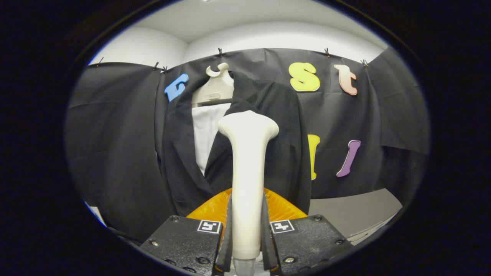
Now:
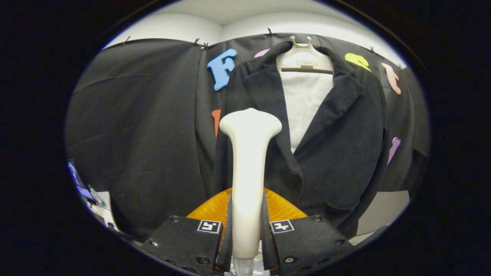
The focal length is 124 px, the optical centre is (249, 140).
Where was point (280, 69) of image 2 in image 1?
[196, 105]
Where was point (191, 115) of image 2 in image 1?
[152, 139]
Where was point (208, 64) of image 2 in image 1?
[165, 90]
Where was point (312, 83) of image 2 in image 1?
[213, 116]
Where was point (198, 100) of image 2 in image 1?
[156, 125]
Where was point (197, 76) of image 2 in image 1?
[155, 102]
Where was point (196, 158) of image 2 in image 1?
[161, 179]
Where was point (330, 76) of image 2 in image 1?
[229, 105]
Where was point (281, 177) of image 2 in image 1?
[200, 194]
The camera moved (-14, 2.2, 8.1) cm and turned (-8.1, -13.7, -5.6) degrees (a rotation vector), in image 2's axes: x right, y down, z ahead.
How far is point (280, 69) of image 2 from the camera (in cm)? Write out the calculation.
Same point in image 1: (196, 105)
Lens distortion: too large to triangulate
Depth by eye ≈ 24.1 cm
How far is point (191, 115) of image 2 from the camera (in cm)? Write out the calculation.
Same point in image 1: (152, 139)
Lens distortion: too large to triangulate
Depth by eye ≈ 83.8 cm
